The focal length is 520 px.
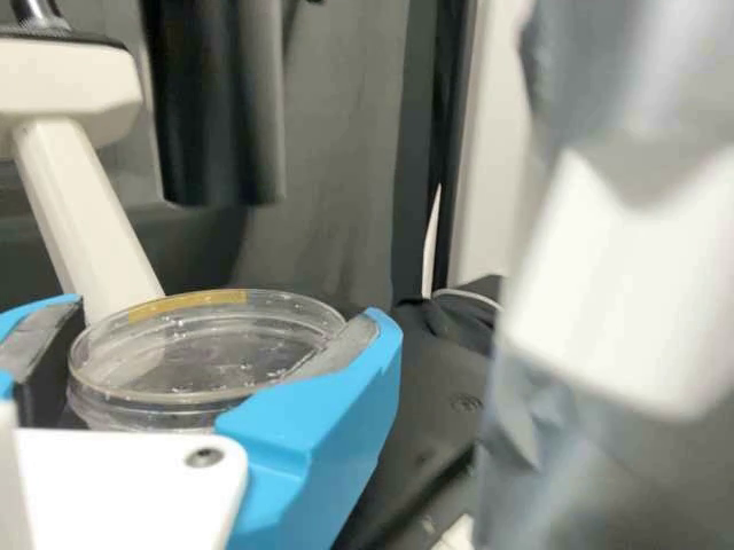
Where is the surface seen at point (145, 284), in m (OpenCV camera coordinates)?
(-0.124, 0.006, 0.291)

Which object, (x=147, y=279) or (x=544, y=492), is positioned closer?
(x=544, y=492)

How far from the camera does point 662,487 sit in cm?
7.0

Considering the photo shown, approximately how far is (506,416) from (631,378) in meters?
0.06

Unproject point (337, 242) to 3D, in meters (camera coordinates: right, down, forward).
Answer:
(-0.049, -0.054, 0.854)

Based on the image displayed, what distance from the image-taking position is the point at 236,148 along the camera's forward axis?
0.16 m

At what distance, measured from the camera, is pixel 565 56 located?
6.4 centimetres

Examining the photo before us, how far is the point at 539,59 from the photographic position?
7.4 cm

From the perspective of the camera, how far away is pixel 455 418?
0.19 metres

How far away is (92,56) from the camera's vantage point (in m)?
0.32

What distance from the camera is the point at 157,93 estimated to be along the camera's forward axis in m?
0.16

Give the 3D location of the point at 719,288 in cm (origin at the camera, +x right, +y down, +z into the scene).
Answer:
(3.3, 0.1, 4.8)

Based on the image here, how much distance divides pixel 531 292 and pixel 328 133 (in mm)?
749

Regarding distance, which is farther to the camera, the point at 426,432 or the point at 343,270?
the point at 343,270

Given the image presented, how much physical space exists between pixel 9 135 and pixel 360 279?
658 millimetres

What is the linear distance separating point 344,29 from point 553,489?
0.76 metres

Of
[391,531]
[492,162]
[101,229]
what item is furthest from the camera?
[492,162]

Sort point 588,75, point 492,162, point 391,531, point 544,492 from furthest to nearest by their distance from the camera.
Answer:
point 492,162
point 391,531
point 544,492
point 588,75

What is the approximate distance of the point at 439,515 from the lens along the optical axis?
0.517ft

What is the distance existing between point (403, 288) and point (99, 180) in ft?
2.34

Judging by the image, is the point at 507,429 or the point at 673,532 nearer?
the point at 673,532

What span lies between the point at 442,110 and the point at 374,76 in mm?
127

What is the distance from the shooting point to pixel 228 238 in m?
0.71
